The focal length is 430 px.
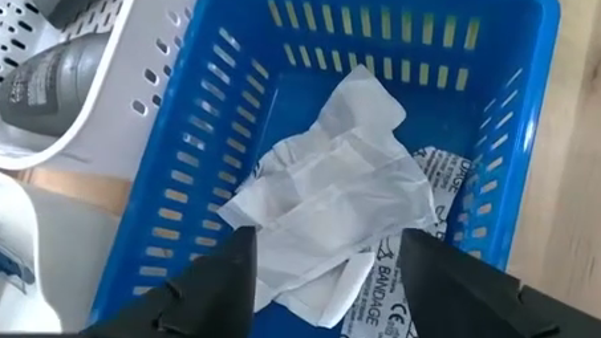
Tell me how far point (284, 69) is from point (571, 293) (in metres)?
0.142

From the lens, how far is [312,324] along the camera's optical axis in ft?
0.531

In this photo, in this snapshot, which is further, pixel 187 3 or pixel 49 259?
pixel 187 3

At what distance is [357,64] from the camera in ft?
0.575

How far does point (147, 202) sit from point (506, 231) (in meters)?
0.108

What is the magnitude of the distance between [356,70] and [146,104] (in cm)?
7.9

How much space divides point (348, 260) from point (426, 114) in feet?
0.219

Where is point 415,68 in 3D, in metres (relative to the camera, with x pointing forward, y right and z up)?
(0.165, 0.044, 0.038)

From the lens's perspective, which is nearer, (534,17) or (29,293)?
(534,17)

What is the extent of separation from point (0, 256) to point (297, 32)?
0.169 m

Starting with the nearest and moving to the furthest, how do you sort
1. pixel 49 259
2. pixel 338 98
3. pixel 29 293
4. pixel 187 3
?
1. pixel 49 259
2. pixel 187 3
3. pixel 338 98
4. pixel 29 293

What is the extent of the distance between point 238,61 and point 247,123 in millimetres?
27

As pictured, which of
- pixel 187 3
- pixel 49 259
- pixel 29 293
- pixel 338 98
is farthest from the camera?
pixel 29 293

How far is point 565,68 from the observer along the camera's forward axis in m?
0.169

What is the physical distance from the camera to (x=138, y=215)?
139 mm

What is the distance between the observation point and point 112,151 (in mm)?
131

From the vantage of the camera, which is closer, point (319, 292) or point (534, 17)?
point (534, 17)

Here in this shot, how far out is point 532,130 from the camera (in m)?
0.112

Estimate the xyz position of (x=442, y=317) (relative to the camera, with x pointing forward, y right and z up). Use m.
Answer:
(0.083, 0.028, -0.029)

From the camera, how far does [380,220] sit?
0.500 feet

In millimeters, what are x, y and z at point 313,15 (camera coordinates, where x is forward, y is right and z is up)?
(155, 5, 55)

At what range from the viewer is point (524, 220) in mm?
160

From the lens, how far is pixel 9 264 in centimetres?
19.2
